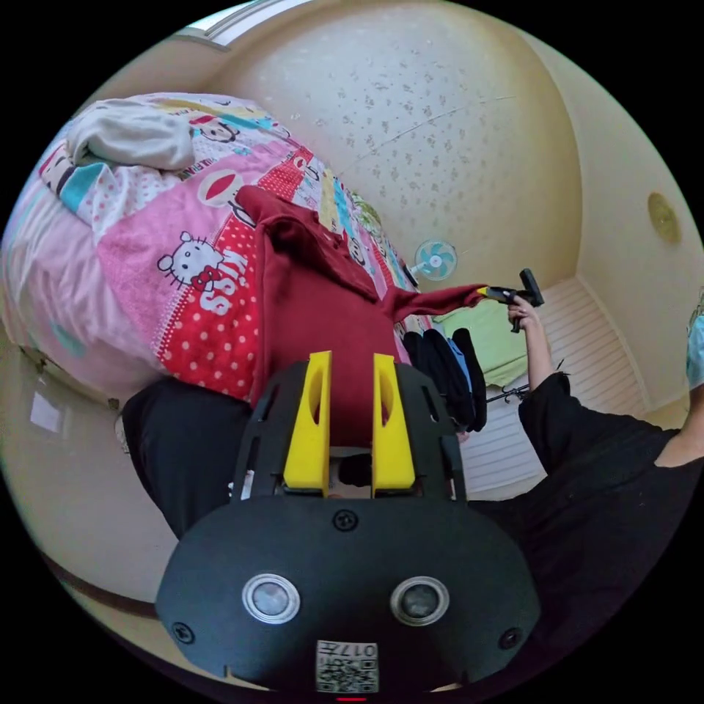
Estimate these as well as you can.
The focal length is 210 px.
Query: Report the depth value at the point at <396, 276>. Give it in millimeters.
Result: 1167 mm
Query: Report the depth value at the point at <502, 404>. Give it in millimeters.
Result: 2076 mm
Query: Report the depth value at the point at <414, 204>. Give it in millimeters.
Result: 1302 mm
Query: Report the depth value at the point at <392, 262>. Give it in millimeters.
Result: 1288 mm
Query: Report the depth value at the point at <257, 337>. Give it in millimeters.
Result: 212 mm
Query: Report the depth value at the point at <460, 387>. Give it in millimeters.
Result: 595 mm
